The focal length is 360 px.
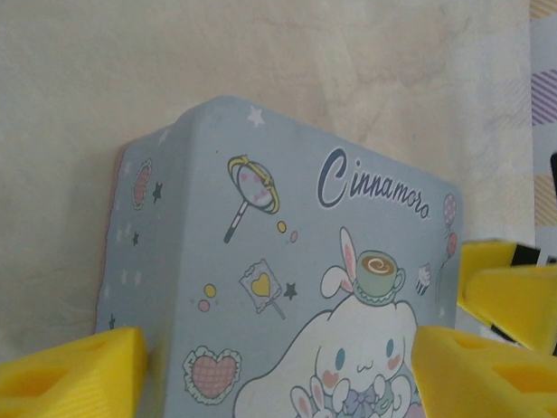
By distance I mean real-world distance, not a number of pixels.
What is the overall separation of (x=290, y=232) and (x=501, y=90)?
49.0cm

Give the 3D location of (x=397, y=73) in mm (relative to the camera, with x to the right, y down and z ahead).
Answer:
(100, -114, 300)

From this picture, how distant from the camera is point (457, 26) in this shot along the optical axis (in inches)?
15.02

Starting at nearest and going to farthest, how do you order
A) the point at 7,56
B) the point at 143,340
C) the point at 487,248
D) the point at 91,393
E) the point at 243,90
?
the point at 91,393
the point at 143,340
the point at 7,56
the point at 243,90
the point at 487,248

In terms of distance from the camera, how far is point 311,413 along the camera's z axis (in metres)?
0.121

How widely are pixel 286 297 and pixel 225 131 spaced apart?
0.055m

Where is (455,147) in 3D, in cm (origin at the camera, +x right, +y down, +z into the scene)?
(18.7, -6.5, 37.5)

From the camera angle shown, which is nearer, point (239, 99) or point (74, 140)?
point (239, 99)

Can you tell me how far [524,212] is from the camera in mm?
542

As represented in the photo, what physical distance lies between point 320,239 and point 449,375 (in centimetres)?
5.9

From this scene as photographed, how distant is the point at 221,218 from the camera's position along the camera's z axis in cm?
10.0

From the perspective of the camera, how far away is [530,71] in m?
0.562

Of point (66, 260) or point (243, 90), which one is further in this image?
point (243, 90)

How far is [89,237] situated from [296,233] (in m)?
0.088

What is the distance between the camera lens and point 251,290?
0.106 m

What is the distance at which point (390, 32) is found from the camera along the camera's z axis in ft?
0.962

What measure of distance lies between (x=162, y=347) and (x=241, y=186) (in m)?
0.048

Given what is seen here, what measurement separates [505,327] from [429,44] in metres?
0.284

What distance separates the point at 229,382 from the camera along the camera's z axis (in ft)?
0.327

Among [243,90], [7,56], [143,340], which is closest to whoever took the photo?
[143,340]

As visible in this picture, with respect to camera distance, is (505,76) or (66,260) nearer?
(66,260)

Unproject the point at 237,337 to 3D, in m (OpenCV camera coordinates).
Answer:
(-0.012, 0.037, 0.102)

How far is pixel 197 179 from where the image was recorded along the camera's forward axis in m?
0.096
